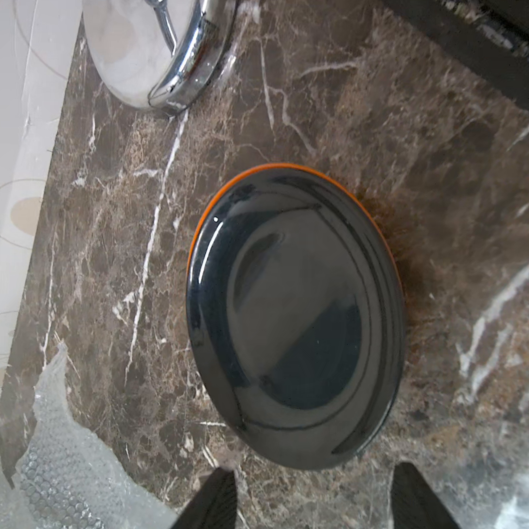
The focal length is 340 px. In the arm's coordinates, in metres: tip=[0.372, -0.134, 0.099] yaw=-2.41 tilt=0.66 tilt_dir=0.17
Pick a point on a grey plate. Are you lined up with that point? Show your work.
Grey plate: at (297, 325)
Where the gripper would land, going straight down: (393, 399)
Offset right in the picture ≈ -0.061 m
Offset up in the picture ≈ 0.019 m
Picture right, in the arm's axes = (cos(yaw), sin(yaw)) = (cos(-2.41), sin(-2.41)) = (-0.744, -0.668)
Picture up, in the arm's axes = (-sin(yaw), cos(yaw)) = (0.668, -0.744)
Move = offset right * picture right + offset up * picture up = -0.061 * (-0.744, -0.668) + 0.019 * (0.668, -0.744) = (0.058, 0.027) m
New position = tip + move = (0.372, -0.134) + (0.058, 0.027) = (0.430, -0.107) m
Distance to move = sqrt(0.058^2 + 0.027^2) = 0.064 m
Lined up (within 0.02 m)? 0.064 >= 0.02, so no
